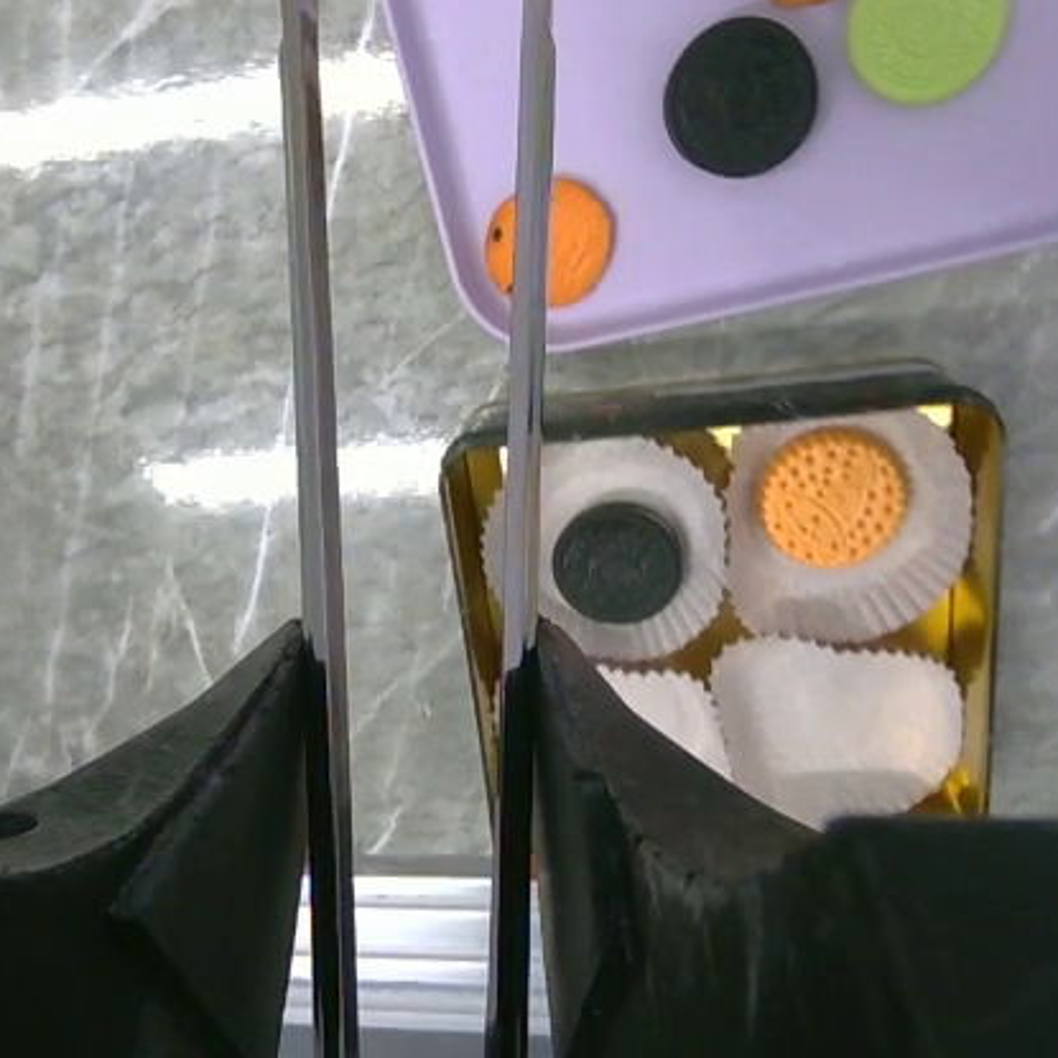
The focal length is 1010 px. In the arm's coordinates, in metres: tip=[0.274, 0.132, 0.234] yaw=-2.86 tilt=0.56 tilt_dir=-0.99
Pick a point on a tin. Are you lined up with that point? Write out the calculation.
Tin: at (977, 439)
Where the gripper would land: (563, 363)
Offset right in the picture ≈ 0.131 m
Offset up in the picture ≈ -0.012 m
Picture right, in the arm's axes = (cos(yaw), sin(yaw)) = (cos(-2.86), sin(-2.86)) = (-0.961, -0.278)
Picture up, in the arm's axes = (-sin(yaw), cos(yaw)) = (0.278, -0.961)
Move = offset right · picture right + offset up · picture up = 0.131 · (-0.961, -0.278) + (-0.012) · (0.278, -0.961) = (-0.129, -0.025) m
Target = tip + move = (0.274, 0.132) + (-0.129, -0.025) = (0.145, 0.107) m
Distance to move = √((-0.129)² + (-0.025)²) = 0.131 m
Lined up (within 0.02 m)? 0.131 ≥ 0.02, so no
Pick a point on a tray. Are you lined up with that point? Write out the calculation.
Tray: at (1051, 197)
Where the gripper would land: (563, 363)
Offset right in the picture ≈ 0.151 m
Offset up in the picture ≈ 0.058 m
Picture right, in the arm's axes = (cos(yaw), sin(yaw)) = (cos(-2.86), sin(-2.86)) = (-0.961, -0.278)
Picture up, in the arm's axes = (-sin(yaw), cos(yaw)) = (0.278, -0.961)
Move = offset right · picture right + offset up · picture up = 0.151 · (-0.961, -0.278) + 0.058 · (0.278, -0.961) = (-0.129, -0.098) m
Target = tip + move = (0.274, 0.132) + (-0.129, -0.098) = (0.145, 0.034) m
Distance to move = √((-0.129)² + (-0.098)²) = 0.162 m
Lined up (within 0.02 m)? 0.162 ≥ 0.02, so no
